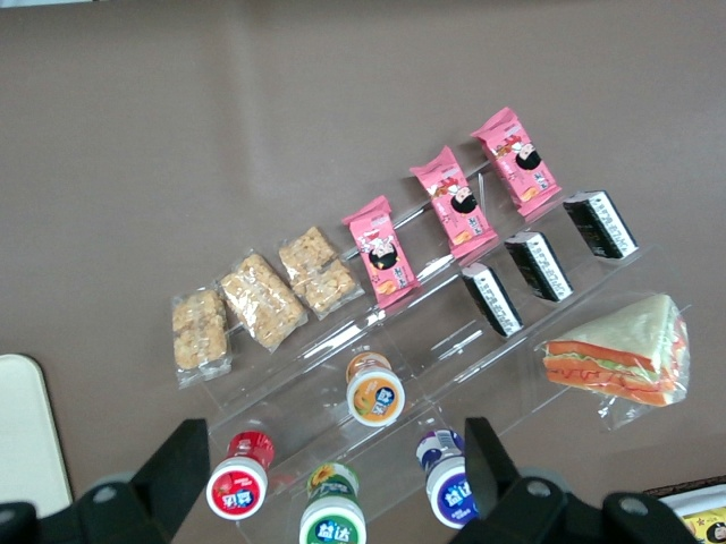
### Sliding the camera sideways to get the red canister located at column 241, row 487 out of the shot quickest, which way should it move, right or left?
Right

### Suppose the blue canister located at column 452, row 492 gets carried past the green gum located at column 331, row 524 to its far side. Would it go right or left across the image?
Left

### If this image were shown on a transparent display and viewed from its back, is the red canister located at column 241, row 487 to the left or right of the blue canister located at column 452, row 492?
Right

